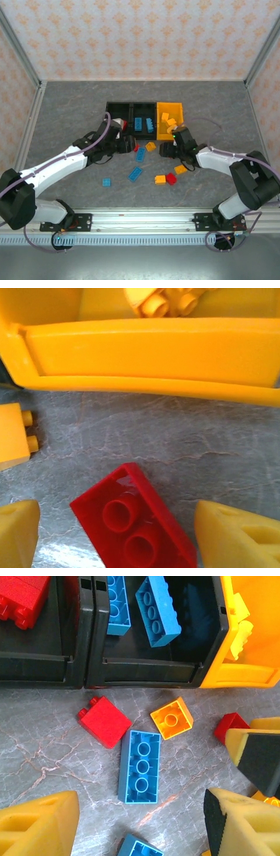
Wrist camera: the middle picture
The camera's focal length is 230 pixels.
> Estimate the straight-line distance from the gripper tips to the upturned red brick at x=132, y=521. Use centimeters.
0.7
